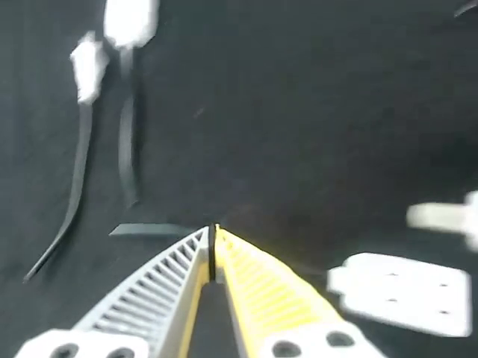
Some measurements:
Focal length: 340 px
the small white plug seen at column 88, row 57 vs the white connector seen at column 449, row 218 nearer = the white connector
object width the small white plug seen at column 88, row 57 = 2.5 cm
